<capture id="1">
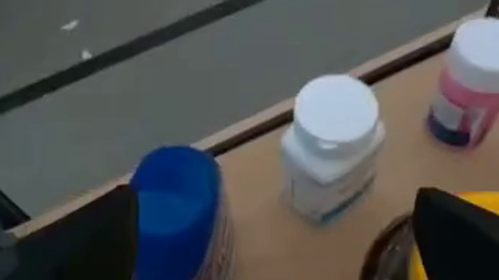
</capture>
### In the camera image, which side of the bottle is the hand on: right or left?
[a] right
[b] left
[b] left

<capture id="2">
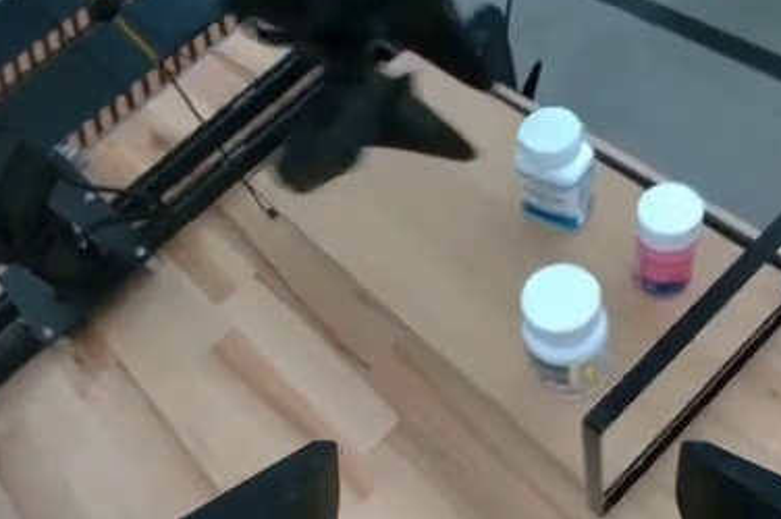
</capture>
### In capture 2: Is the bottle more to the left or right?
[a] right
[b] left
[a] right

